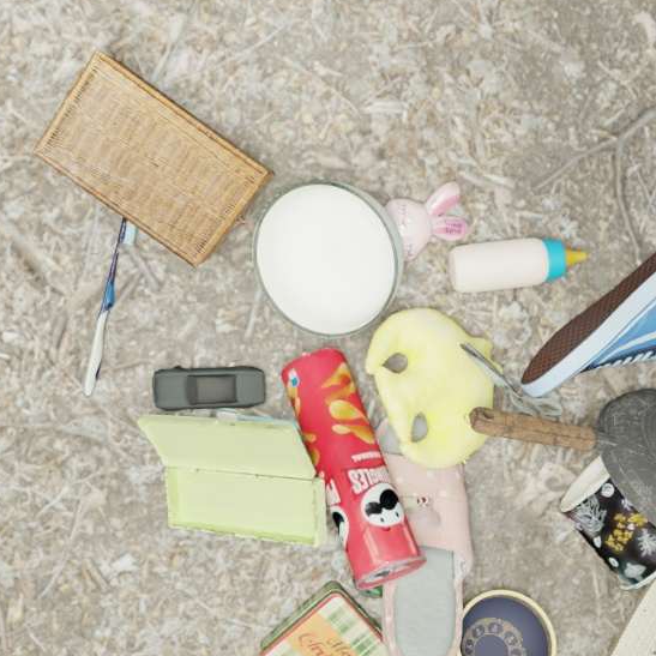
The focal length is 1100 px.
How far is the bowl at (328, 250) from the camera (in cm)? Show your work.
Edges: (328, 182), (328, 337)
Actual size parallel to the image plane ≈ 15.3 cm
Size in the image = 337 - 182 = 155 px
Distance from the camera = focal length · actual size / size in the image = 1100 · 15.3 / 155 = 108.6 cm
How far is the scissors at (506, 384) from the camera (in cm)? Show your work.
Edges: (460, 347), (564, 410)
Actual size parallel to the image plane ≈ 12.5 cm
Size in the image = √((564 - 460)² + (410 - 347)²) = 122 px
Distance from the camera = focal length · actual size / size in the image = 1100 · 12.5 / 122 = 112.7 cm
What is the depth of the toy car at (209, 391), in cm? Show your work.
Edges: (152, 389), (265, 388)
Actual size parallel to the image plane ≈ 11.5 cm
Size in the image = √((265 - 152)² + (389 - 388)²) = 113 px
Distance from the camera = focal length · actual size / size in the image = 1100 · 11.5 / 113 = 111.9 cm
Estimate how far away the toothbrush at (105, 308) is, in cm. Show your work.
Edges: (130, 222), (84, 393)
Actual size parallel to the image plane ≈ 17.6 cm
Size in the image = √((130 - 84)² + (393 - 222)²) = 177 px
Distance from the camera = focal length · actual size / size in the image = 1100 · 17.6 / 177 = 109.4 cm
